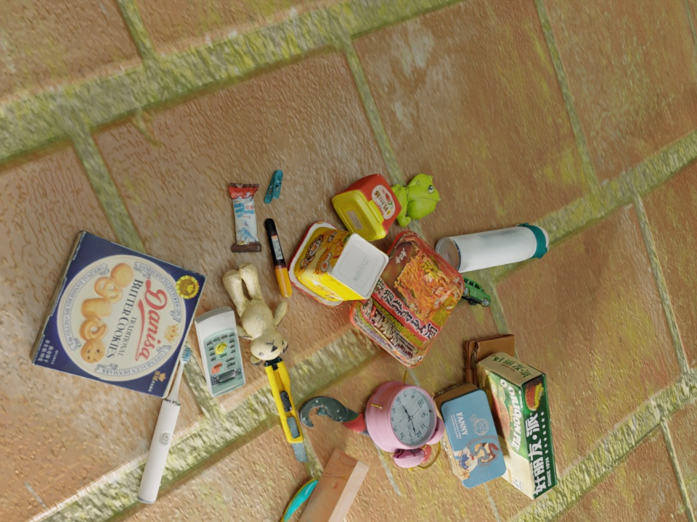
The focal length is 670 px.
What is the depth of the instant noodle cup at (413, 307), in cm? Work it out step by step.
Opposite edges: (437, 252), (378, 345)
Actual size across the line of sight ≈ 18.2 cm
Apparent size = √((437 − 378)² + (345 − 252)²) = 110 px
Distance = focal length × actual size / apparent size = 670 × 18.2 / 110 = 110.9 cm
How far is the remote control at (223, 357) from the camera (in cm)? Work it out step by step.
Opposite edges: (212, 309), (228, 392)
Actual size across the line of sight ≈ 12.1 cm
Apparent size = √((228 − 212)² + (392 − 309)²) = 85 px
Distance = focal length × actual size / apparent size = 670 × 12.1 / 85 = 95.4 cm
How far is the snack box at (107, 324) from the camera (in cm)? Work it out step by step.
Opposite edges: (51, 300), (184, 345)
Actual size across the line of sight ≈ 18.9 cm
Apparent size = √((184 − 51)² + (345 − 300)²) = 140 px
Distance = focal length × actual size / apparent size = 670 × 18.9 / 140 = 90.4 cm
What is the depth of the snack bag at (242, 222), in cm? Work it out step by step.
Opposite edges: (243, 183), (245, 252)
Actual size across the line of sight ≈ 10.3 cm
Apparent size = √((245 − 243)² + (252 − 183)²) = 69 px
Distance = focal length × actual size / apparent size = 670 × 10.3 / 69 = 100.0 cm
